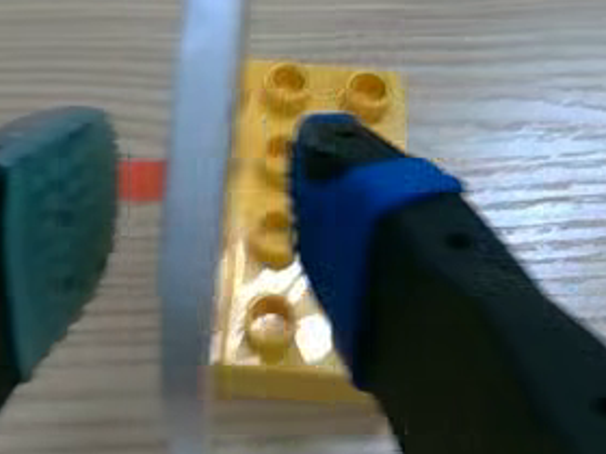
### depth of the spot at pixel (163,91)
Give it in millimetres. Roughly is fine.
Approx. 197 mm.

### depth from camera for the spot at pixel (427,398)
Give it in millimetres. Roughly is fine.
Approx. 84 mm.

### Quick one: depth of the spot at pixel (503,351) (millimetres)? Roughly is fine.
Approx. 68 mm.

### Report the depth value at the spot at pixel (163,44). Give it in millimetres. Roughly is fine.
Approx. 203 mm.

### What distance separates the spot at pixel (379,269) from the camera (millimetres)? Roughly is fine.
Approx. 92 mm.

